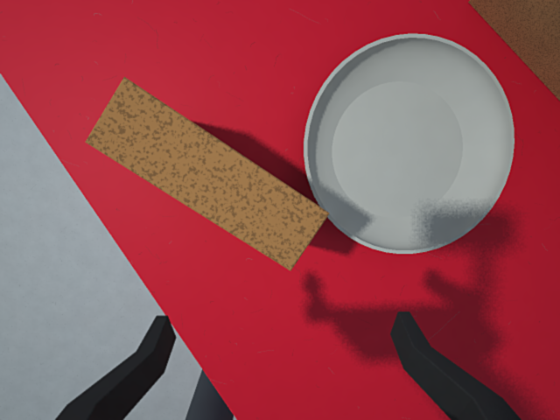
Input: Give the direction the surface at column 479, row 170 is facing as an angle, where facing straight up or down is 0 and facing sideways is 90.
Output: 30°.
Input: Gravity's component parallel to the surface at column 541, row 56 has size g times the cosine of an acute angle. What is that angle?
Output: 0°.
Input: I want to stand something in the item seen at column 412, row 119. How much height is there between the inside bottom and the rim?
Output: 2.3 centimeters.
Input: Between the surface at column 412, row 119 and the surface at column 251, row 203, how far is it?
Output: 18.9 centimeters.
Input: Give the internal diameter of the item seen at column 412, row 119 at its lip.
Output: 18.2 centimeters.
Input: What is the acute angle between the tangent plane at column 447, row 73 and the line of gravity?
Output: 59°.
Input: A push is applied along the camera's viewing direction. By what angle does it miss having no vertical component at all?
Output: 83°.
